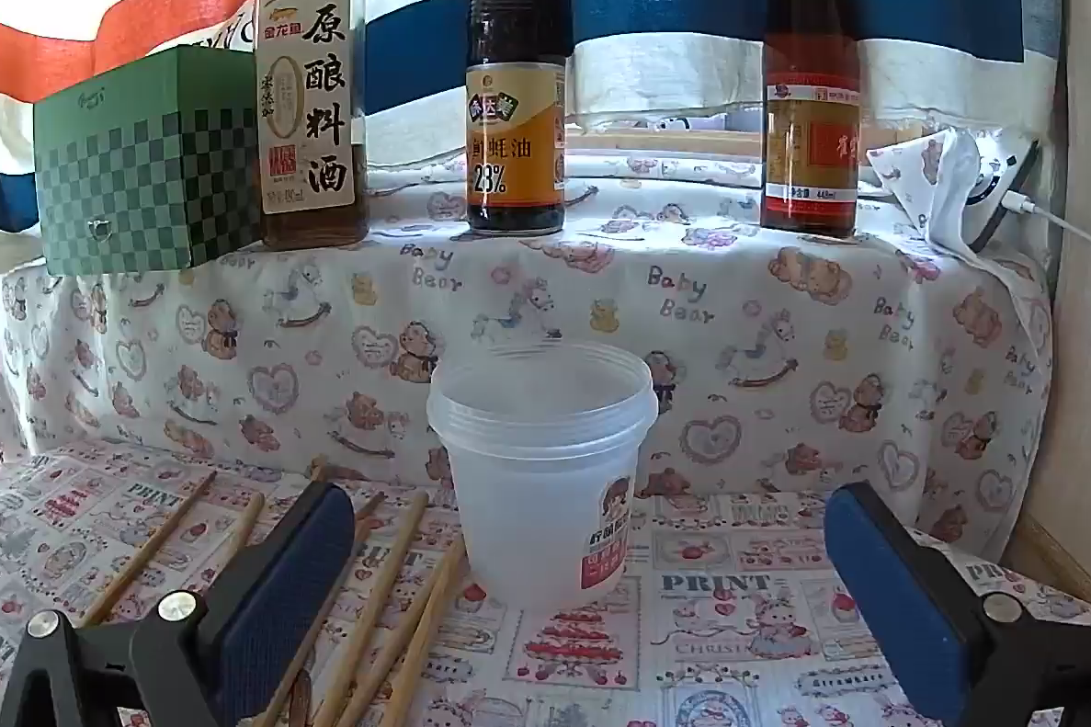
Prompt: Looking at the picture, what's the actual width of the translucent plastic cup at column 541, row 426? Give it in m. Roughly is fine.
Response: 0.08 metres

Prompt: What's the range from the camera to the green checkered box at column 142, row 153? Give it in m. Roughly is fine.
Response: 0.24 metres

